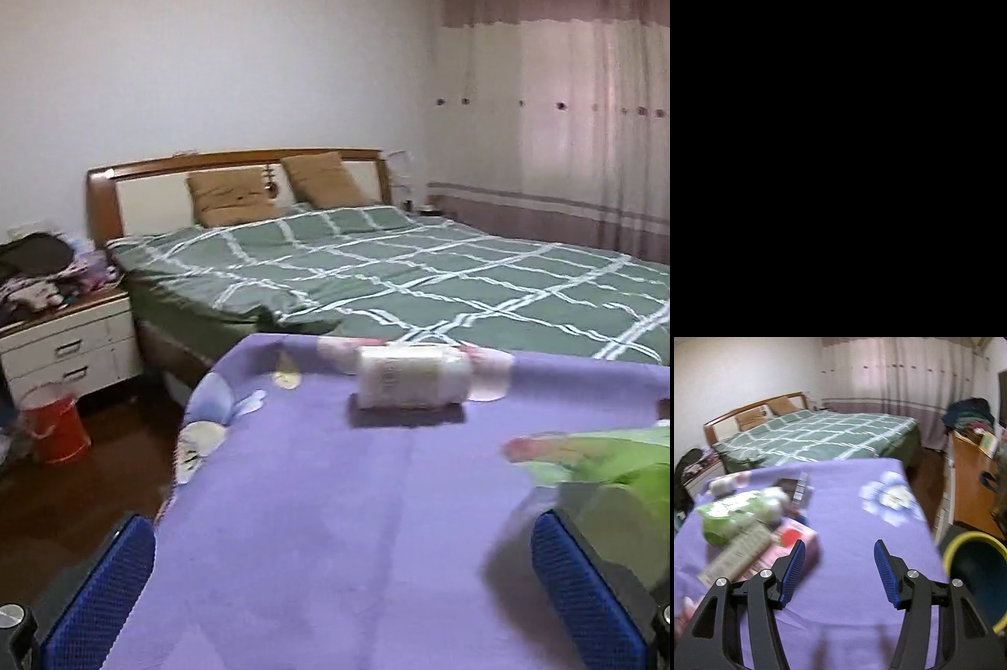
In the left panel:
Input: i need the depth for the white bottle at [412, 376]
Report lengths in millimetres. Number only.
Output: 335
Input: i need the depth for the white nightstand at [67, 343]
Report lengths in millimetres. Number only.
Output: 1616
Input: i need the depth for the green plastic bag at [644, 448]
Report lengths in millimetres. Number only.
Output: 168
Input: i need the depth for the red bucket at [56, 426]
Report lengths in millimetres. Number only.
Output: 1420
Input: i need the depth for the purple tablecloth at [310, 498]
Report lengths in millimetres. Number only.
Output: 258
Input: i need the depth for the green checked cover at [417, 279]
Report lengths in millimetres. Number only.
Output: 1483
